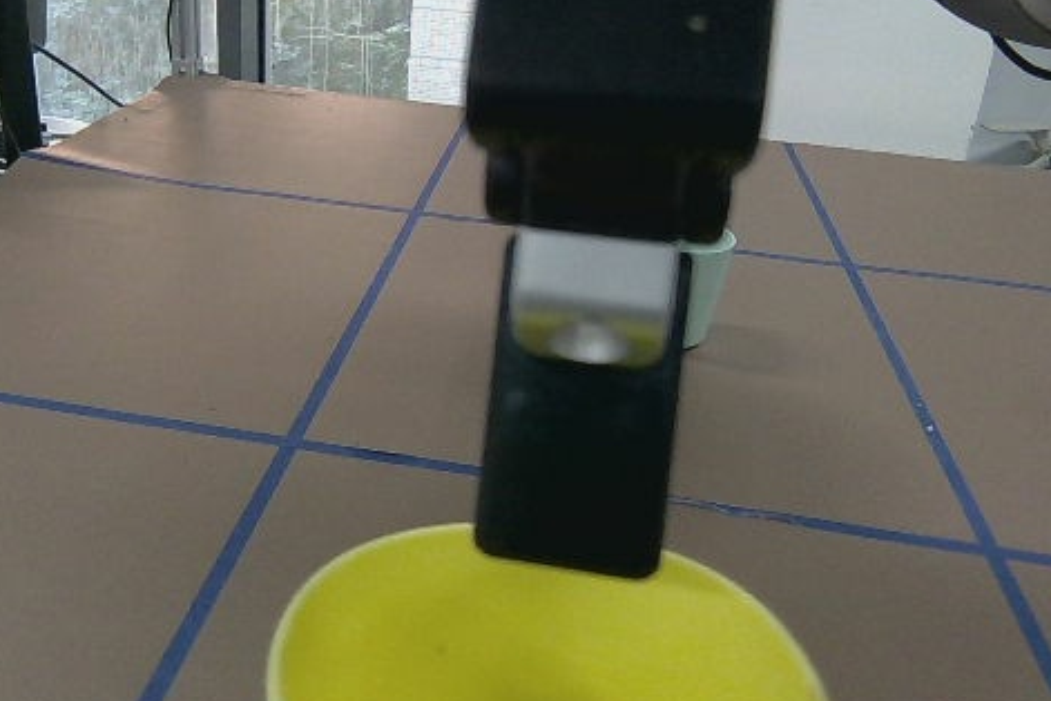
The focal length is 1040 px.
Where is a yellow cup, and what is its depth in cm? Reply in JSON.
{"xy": [427, 655], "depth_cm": 20.3}
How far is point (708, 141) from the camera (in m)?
0.103
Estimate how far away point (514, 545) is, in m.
0.132
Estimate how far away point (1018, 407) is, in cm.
72.5
